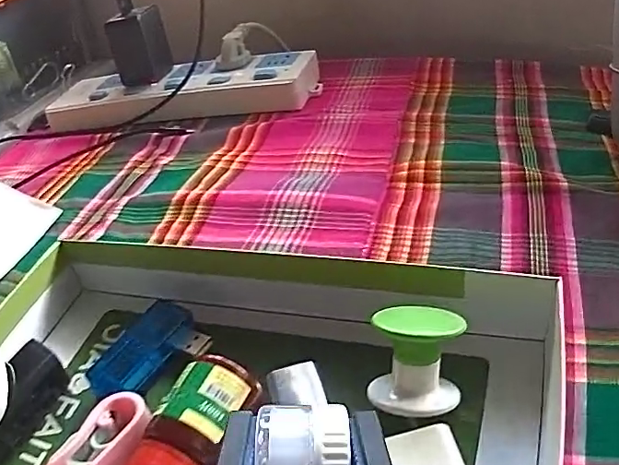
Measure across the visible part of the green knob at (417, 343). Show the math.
Real size ≈ 2.2 cm
Opposite edges: (416, 365), (420, 305)
Apparent size = √((420 - 416)² + (365 - 305)²) = 60 px
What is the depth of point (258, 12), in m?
0.569
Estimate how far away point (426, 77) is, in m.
0.453
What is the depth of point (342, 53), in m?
0.557
